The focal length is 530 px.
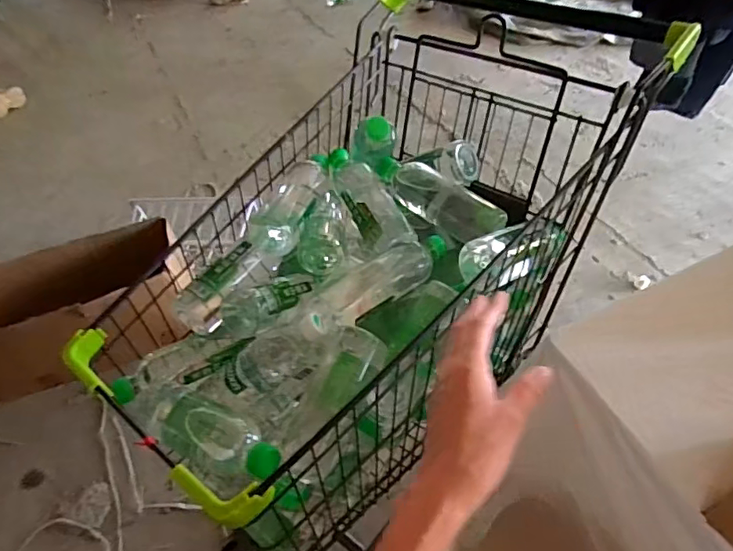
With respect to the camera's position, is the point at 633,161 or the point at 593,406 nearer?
the point at 593,406

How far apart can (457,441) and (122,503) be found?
3.859 feet

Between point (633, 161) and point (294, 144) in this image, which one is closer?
point (294, 144)

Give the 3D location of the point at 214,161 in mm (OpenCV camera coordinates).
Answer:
(-616, -462, 2173)

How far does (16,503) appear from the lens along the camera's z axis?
128.6cm

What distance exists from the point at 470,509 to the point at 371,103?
74.0 cm

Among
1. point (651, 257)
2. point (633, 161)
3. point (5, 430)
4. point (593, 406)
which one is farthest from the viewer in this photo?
point (633, 161)

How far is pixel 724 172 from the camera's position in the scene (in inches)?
75.64

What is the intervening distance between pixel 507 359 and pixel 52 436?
1.19m

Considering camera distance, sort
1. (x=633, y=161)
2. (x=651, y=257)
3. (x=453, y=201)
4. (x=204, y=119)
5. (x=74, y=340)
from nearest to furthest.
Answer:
(x=74, y=340), (x=453, y=201), (x=651, y=257), (x=633, y=161), (x=204, y=119)

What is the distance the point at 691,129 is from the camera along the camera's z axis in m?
2.08

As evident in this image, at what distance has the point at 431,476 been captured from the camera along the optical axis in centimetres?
35.5

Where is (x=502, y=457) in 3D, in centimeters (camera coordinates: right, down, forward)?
(9.1, 12.2, 36.0)

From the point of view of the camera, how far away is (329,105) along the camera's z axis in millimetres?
832

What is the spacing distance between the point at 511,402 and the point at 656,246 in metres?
1.54

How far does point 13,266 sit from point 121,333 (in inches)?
36.50

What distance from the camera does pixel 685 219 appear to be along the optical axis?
1.76m

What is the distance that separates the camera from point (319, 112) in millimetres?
818

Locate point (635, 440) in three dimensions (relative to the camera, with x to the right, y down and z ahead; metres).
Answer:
(0.248, 0.152, 0.493)

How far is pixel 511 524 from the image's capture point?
2.179ft

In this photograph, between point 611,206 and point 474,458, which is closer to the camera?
point 474,458

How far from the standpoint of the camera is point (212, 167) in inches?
84.47

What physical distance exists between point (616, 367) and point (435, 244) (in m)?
0.29
